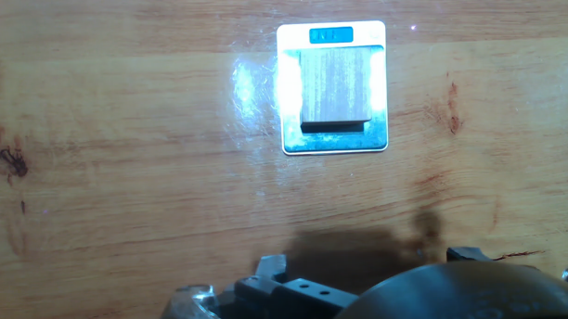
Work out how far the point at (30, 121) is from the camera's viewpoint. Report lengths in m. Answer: 0.431 m.
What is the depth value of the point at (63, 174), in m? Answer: 0.432 m.
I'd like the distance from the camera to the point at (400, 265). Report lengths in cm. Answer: 42.7 cm.
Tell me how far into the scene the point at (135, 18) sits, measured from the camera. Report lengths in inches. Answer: 16.8 in.
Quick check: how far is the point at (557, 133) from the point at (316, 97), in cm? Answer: 25.8 cm.
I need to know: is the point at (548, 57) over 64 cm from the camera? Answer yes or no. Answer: No.
